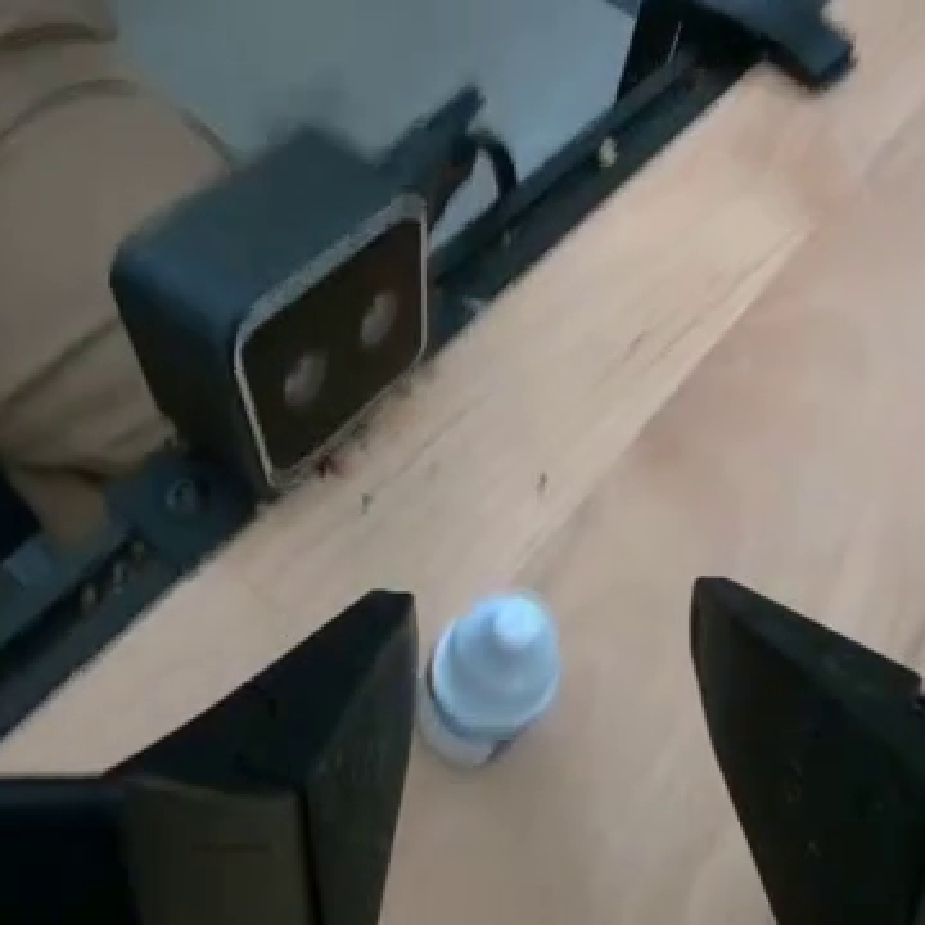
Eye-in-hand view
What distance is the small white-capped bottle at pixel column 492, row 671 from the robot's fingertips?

~12 millimeters

